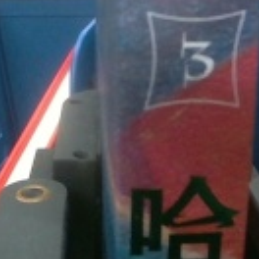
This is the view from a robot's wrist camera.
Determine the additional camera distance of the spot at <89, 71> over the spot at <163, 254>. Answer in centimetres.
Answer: 11.6
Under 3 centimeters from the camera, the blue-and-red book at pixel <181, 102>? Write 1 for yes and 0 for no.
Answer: 0
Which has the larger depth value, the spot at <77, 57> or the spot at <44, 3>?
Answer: spot at <44, 3>
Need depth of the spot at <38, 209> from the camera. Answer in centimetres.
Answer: 6.8
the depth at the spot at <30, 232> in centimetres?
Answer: 6.3
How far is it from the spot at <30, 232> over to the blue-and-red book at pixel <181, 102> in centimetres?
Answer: 2.9
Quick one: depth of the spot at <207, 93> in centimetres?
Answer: 6.0
